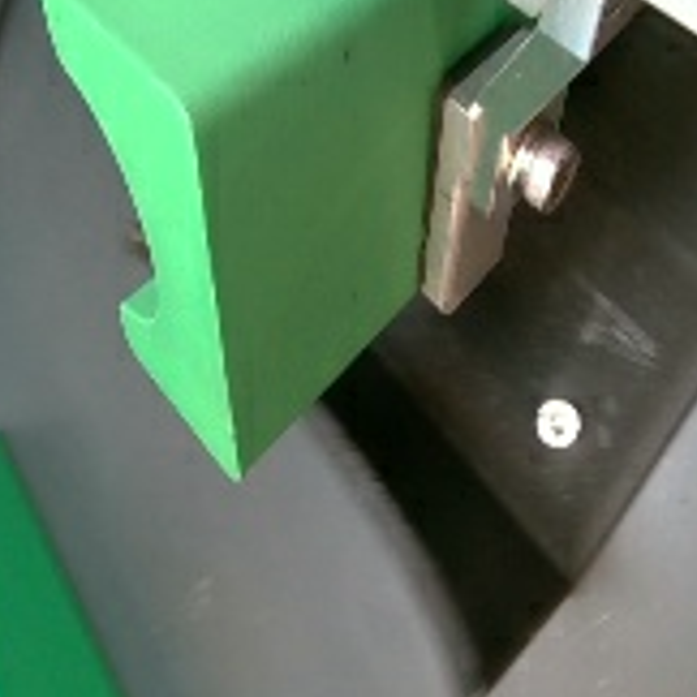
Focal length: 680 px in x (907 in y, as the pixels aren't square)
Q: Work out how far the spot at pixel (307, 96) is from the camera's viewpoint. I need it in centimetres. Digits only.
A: 9.5
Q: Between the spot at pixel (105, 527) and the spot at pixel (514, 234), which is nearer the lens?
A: spot at pixel (514, 234)
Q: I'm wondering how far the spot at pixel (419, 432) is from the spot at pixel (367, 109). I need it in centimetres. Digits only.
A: 9.9
